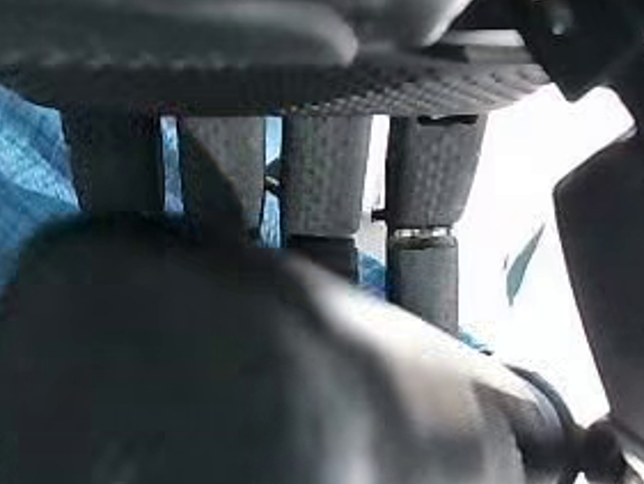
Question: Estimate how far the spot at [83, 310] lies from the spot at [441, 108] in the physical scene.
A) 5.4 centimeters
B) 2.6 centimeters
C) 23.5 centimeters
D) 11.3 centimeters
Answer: A

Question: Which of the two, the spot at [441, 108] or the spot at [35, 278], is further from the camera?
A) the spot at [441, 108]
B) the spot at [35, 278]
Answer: A

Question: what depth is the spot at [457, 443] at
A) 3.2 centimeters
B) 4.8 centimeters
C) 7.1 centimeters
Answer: C

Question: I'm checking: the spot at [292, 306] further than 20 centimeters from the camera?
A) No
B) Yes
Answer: A

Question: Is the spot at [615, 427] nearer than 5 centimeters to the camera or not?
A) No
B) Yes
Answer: A

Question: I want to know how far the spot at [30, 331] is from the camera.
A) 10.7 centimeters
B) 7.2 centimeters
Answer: B

